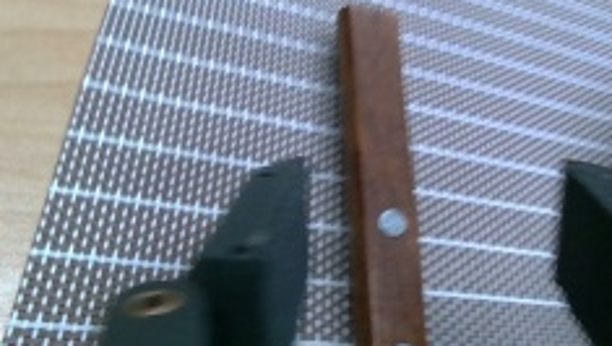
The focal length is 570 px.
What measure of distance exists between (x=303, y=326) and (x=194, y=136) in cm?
4.9

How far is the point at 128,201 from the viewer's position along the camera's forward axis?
0.12m

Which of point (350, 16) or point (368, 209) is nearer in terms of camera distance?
point (368, 209)

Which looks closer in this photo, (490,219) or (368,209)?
(368,209)

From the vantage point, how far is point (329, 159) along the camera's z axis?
13.7cm

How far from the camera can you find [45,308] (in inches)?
4.18

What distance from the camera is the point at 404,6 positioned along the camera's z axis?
6.75 inches

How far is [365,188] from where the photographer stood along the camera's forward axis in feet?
0.37

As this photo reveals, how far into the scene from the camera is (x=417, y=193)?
0.453 ft

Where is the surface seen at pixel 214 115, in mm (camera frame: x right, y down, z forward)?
(-20, -13, 135)

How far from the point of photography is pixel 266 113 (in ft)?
0.46

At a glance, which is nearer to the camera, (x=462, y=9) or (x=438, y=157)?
(x=438, y=157)

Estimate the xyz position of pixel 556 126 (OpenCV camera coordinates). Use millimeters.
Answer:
(76, -14, 163)

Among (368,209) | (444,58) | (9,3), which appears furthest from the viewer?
(444,58)

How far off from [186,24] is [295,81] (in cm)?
3.0

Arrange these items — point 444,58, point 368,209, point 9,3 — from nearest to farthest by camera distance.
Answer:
1. point 368,209
2. point 9,3
3. point 444,58

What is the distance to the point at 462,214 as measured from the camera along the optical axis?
0.452 ft

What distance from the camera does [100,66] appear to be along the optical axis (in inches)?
5.27

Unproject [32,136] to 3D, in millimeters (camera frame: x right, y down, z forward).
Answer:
(-54, -7, 122)

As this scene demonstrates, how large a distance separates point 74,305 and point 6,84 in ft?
0.17

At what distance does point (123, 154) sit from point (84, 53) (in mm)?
28

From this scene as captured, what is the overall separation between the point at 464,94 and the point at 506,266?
0.173 ft
